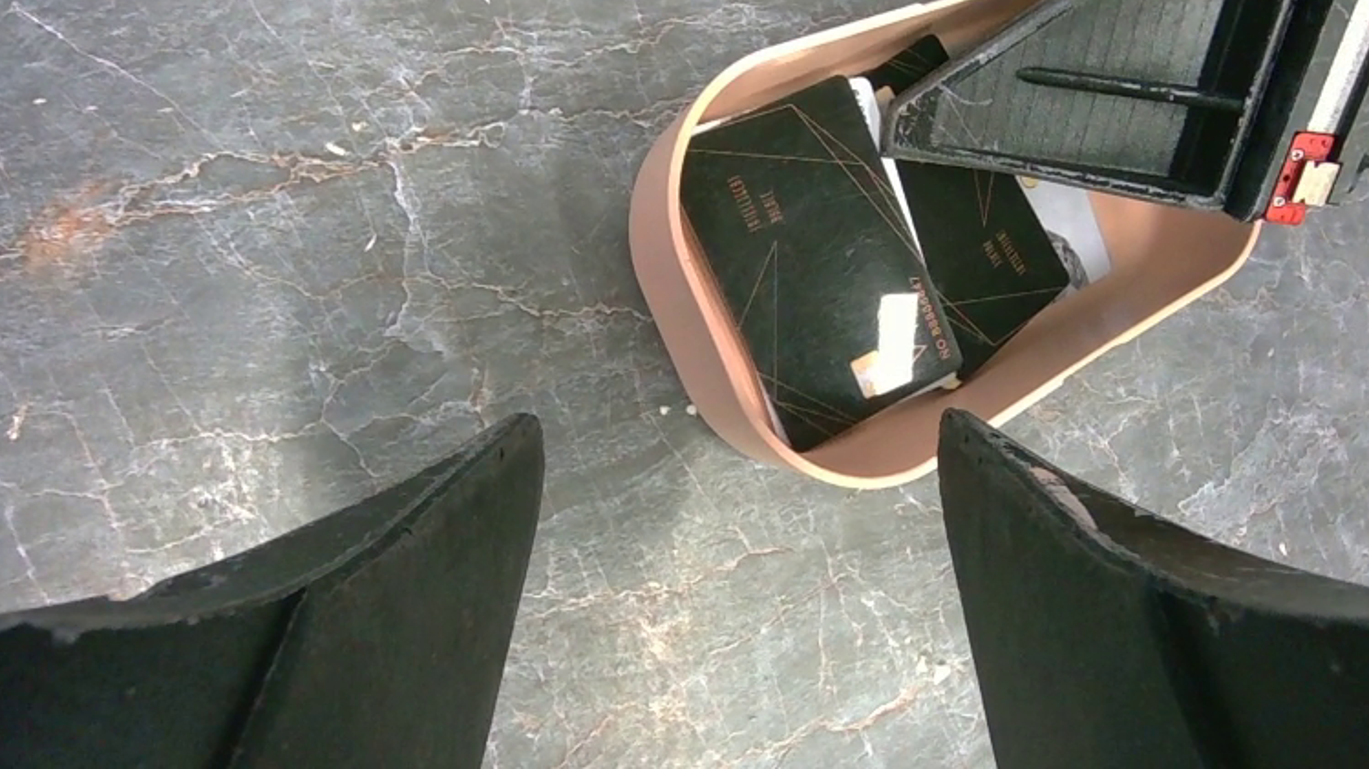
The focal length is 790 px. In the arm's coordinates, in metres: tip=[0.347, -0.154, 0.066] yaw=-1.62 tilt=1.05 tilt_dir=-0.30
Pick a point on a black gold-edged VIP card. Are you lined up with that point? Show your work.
Black gold-edged VIP card: at (790, 210)
Where the gripper would land, going straight down: (651, 430)
Gap right in the picture ≈ 0.031 m
Gap up in the picture ≈ 0.056 m
Picture right, in the arm's axes = (cos(yaw), sin(yaw)) = (cos(-1.62), sin(-1.62)) = (-0.049, -0.999)
Picture up, in the arm's axes = (-sin(yaw), cos(yaw)) = (0.999, -0.049)
Move = gap right × picture right + gap up × picture up = 0.031 × (-0.049, -0.999) + 0.056 × (0.999, -0.049) = (0.054, -0.034) m
Goal = tip + move = (0.347, -0.154) + (0.054, -0.034) = (0.401, -0.188) m
Distance to move = √(0.054² + (-0.034)²) = 0.064 m
Lined up (within 0.02 m)? 0.064 ≥ 0.02, so no
